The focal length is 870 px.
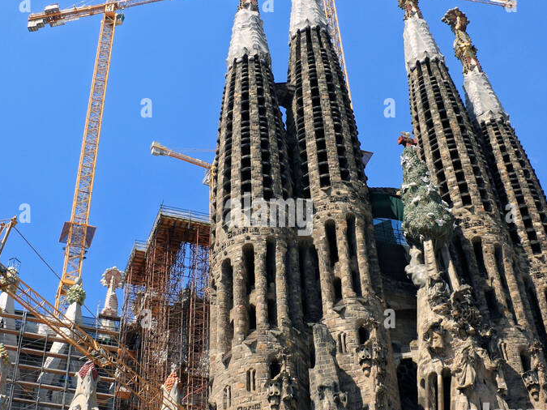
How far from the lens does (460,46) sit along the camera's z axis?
65.0 m

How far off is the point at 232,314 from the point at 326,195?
9.50 meters

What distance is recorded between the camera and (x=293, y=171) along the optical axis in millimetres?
49932

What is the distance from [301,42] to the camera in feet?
191

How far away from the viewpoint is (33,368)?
5528cm

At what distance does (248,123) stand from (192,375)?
15172 mm

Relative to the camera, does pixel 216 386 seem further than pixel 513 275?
No

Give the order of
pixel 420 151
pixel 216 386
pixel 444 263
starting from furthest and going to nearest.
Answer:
pixel 420 151, pixel 444 263, pixel 216 386

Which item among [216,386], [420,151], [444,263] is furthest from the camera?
[420,151]

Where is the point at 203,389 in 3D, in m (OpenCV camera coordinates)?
(-3.96, 10.48, 49.05)

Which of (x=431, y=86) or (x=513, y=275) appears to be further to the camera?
(x=431, y=86)

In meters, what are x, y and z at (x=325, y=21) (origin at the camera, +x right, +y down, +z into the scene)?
(3.58, -12.65, 60.98)

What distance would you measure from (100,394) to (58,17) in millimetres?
38767

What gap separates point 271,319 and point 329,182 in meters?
10.1

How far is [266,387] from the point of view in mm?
37500

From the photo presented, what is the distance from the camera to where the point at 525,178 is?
2148 inches

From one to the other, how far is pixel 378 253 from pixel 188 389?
13.9 m

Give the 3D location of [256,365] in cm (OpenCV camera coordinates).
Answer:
(-75, 714, 3839)

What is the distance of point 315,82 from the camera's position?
54.9 m

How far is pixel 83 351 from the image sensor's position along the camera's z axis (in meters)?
49.2

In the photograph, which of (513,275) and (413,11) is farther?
(413,11)

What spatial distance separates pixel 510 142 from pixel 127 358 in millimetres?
28562

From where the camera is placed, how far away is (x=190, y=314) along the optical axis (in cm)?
5477
